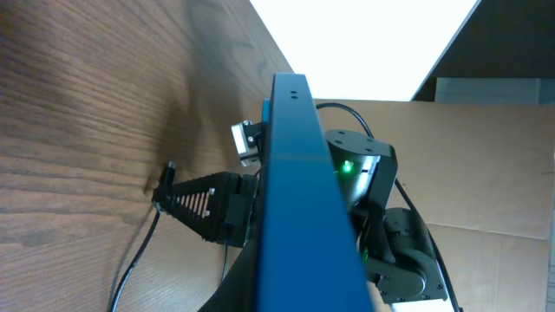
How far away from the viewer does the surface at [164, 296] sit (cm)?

33.2 centimetres

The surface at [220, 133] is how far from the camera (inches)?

16.9 inches

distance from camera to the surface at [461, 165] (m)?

0.904 metres

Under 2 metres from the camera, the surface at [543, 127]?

yes

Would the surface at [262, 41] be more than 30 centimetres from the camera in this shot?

yes

